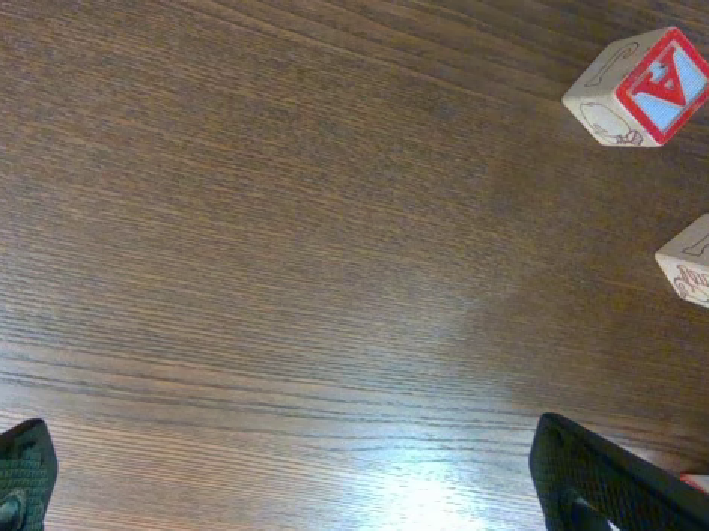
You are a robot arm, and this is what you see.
wrist frame vert delta from the gripper's centerline to the red-lettered cube at (648, 83) - up: 5.7 cm
fingertip approach offset of the red-lettered cube at (648, 83) - 11.2 cm
the red-lettered cube at (648, 83) side relative to gripper (left/right) - right
